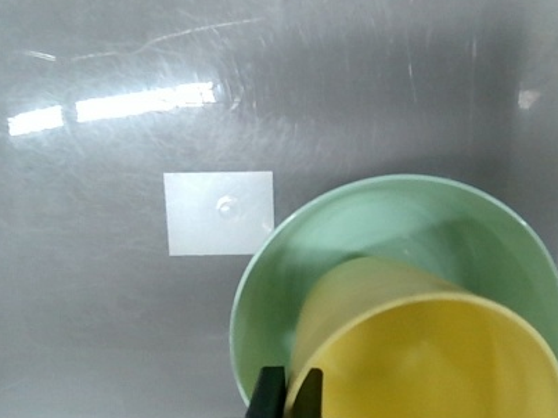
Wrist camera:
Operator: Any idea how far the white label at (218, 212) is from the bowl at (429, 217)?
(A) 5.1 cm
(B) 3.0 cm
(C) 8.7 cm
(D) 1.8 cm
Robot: C
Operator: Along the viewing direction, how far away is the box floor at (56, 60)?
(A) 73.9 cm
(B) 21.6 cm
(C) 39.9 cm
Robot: B
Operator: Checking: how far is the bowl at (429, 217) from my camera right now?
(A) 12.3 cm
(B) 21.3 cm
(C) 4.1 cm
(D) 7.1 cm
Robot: B
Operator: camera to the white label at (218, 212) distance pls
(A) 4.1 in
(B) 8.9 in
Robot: B
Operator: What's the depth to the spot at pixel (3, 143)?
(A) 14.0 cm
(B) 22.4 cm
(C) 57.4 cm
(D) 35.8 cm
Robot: B
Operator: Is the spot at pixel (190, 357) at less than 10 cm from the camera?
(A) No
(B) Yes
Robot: A
